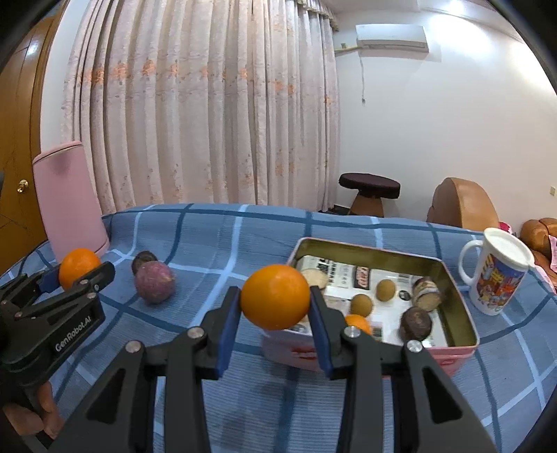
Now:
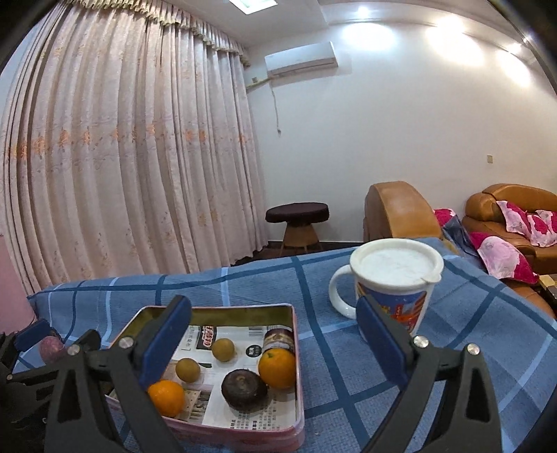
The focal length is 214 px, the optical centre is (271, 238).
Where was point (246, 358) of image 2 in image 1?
[401, 300]
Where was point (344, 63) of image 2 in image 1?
[434, 50]
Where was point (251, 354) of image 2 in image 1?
[403, 297]
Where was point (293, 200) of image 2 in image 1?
[366, 170]
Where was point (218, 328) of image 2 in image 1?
[373, 271]
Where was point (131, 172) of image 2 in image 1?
[217, 110]
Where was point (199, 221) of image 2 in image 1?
[277, 170]
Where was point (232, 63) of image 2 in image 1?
[321, 25]
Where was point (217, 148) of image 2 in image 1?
[302, 104]
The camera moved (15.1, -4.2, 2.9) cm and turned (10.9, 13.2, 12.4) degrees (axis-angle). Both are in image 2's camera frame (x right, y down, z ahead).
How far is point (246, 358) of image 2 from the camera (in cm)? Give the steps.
Match in image 1: (401, 300)
Lens distortion: too large to triangulate
Depth ≈ 20.9 cm
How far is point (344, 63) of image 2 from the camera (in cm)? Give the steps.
Match in image 1: (434, 50)
Lens distortion: too large to triangulate
Depth ≈ 166.6 cm
